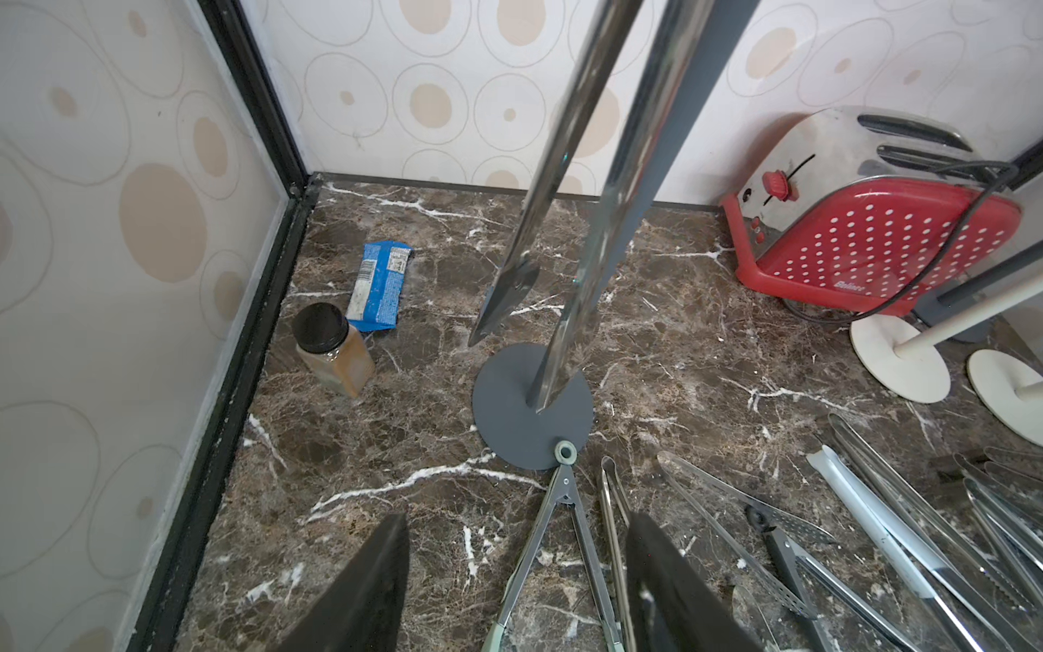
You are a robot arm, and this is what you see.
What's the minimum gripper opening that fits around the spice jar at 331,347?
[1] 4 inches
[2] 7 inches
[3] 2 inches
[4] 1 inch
[3] 2 inches
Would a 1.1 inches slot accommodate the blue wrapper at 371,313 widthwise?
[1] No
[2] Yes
[1] No
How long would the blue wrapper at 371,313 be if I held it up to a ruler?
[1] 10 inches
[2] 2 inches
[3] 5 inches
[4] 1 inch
[3] 5 inches
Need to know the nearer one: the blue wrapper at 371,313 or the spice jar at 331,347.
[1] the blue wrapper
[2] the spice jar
[2] the spice jar
